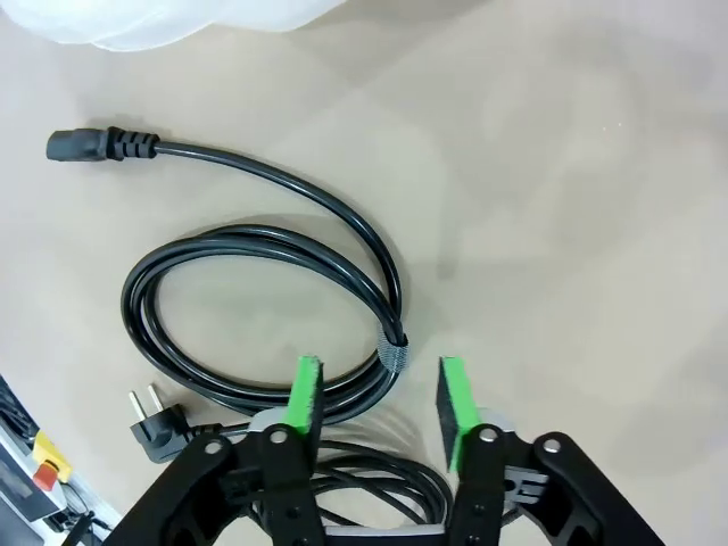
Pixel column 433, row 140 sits 158mm from the camera.
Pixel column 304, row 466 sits 91mm from the camera.
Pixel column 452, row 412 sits 119mm from the camera.
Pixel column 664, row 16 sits 117mm from the camera.
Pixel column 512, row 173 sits 157mm from the camera.
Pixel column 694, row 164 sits 139mm from the camera.
